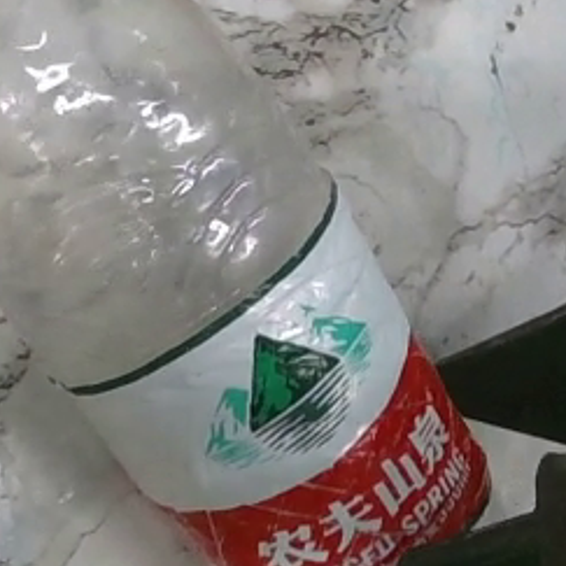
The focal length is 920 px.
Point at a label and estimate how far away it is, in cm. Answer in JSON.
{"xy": [299, 434], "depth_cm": 17.7}
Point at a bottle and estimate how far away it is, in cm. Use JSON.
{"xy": [185, 271], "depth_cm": 16.0}
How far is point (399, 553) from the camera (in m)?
0.196
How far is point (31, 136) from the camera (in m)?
0.149
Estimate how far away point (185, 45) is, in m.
0.159
